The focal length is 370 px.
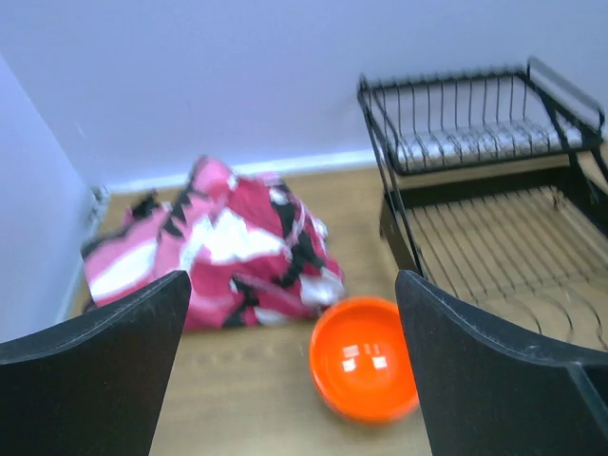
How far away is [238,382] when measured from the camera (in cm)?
40.2

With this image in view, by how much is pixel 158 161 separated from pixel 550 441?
25.30 inches

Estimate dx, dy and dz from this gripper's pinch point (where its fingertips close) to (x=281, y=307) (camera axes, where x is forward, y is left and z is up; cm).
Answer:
(27.1, 2.2, -6.5)

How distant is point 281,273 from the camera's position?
0.394 metres

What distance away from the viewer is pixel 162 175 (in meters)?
0.636

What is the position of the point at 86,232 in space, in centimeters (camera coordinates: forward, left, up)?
(58.6, 34.9, 0.1)

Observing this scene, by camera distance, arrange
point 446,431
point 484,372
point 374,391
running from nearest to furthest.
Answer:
1. point 484,372
2. point 446,431
3. point 374,391

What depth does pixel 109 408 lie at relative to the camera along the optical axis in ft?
0.297

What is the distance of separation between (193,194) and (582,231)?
532mm

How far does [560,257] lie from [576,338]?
0.118 metres

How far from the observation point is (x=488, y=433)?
76 mm

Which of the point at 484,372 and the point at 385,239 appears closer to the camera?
the point at 484,372

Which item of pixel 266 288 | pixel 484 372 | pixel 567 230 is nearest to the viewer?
pixel 484 372

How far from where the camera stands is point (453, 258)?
1.631ft

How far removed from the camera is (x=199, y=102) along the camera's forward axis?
547mm

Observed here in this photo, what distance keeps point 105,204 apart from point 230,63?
12.38 inches

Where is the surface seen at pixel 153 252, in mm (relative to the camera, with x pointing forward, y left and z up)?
(443, 183, -23)

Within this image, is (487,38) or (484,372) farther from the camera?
(487,38)

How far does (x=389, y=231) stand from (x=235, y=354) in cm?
24.3

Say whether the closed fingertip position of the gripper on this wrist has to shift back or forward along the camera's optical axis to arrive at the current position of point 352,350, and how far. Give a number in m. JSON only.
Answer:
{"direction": "forward", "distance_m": 0.220}

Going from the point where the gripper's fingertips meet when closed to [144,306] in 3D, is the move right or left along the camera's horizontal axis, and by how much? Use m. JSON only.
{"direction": "left", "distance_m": 0.042}

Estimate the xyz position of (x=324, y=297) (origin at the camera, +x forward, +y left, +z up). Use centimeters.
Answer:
(39.9, -1.9, -7.0)

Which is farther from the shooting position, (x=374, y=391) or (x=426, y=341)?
(x=374, y=391)

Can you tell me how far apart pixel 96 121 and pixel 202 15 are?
22.9 centimetres

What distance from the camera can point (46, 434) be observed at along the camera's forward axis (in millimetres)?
70

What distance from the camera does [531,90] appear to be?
1.844 ft

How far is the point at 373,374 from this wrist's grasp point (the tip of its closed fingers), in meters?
0.251
